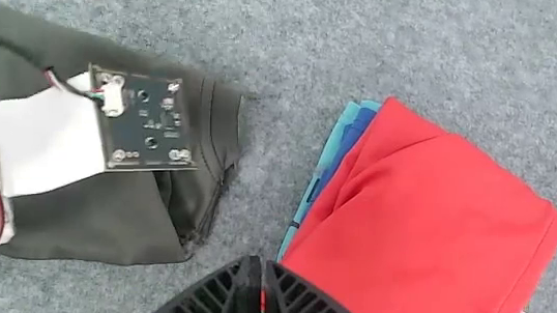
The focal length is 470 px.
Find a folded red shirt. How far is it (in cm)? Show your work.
Location: (429, 247)
Edge pixels: (307, 190), (520, 312)
Size in the image = √((520 - 307)² + (312 - 190)²) = 245 px
Real size ≈ 15.5 cm
Distance = focal length · real size / size in the image = 470 · 15.5 / 245 = 29.7 cm
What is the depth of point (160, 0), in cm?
31.9
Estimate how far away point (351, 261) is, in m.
0.282
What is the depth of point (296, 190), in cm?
33.5
